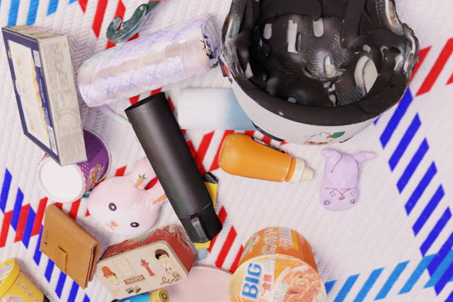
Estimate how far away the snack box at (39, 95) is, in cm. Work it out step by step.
Edge pixels: (32, 26), (60, 165)
Real size parallel to the image plane ≈ 21.0 cm
Apparent size = √((60 − 32)² + (165 − 26)²) = 142 px
Focal length ≈ 530 px
Depth = focal length × real size / apparent size = 530 × 21.0 / 142 = 78.4 cm
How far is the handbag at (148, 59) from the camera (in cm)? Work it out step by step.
Edge pixels: (78, 87), (220, 38)
Real size parallel to the image plane ≈ 21.4 cm
Apparent size = √((220 − 78)² + (87 − 38)²) = 150 px
Depth = focal length × real size / apparent size = 530 × 21.4 / 150 = 75.6 cm
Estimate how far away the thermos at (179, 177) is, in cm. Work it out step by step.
Edge pixels: (143, 99), (209, 241)
Real size parallel to the image plane ≈ 24.6 cm
Apparent size = √((209 − 143)² + (241 − 99)²) = 157 px
Depth = focal length × real size / apparent size = 530 × 24.6 / 157 = 83.0 cm
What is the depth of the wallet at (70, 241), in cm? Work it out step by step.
Edge pixels: (51, 204), (84, 288)
Real size parallel to the image plane ≈ 16.2 cm
Apparent size = √((84 − 51)² + (288 − 204)²) = 90 px
Depth = focal length × real size / apparent size = 530 × 16.2 / 90 = 95.4 cm
